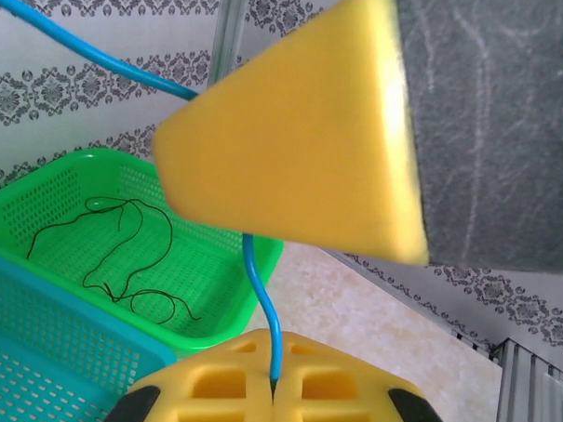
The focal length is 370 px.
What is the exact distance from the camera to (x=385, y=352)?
572 millimetres

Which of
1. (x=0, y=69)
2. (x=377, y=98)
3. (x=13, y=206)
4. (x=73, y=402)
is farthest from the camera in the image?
(x=13, y=206)

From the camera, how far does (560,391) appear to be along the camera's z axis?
606 mm

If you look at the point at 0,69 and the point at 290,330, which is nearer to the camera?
the point at 0,69

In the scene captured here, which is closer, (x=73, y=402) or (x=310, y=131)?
(x=310, y=131)

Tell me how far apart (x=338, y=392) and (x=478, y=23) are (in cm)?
6.7

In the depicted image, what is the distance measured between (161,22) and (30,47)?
0.213 metres

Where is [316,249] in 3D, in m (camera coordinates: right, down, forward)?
(0.068, 0.075, 0.714)

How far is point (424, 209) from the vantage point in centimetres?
4.5

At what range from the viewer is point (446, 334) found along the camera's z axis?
25.06 inches

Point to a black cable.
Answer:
(113, 297)

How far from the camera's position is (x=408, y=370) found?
55.7 cm

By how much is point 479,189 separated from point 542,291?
27.62 inches

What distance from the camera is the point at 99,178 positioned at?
2.012ft

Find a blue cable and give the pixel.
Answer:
(253, 270)

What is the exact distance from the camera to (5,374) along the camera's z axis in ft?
1.299

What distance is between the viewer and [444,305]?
71.2cm

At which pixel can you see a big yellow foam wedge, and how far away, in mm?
(296, 148), 47 mm

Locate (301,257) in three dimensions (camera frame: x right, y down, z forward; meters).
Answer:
(0.038, 0.088, 0.684)

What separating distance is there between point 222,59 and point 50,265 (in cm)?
49.0
